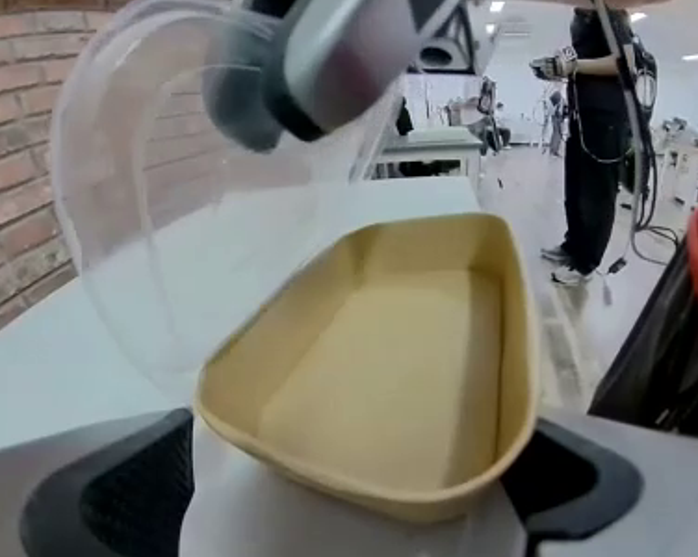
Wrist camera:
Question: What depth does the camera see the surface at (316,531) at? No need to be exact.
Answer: 9 cm

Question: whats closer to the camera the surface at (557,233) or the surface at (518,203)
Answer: The surface at (557,233)

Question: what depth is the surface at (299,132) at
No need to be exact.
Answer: 9 cm

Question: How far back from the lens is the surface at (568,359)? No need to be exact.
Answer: 101 cm

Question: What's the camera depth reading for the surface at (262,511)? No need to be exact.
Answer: 10 cm

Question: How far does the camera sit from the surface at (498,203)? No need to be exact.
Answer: 238 cm

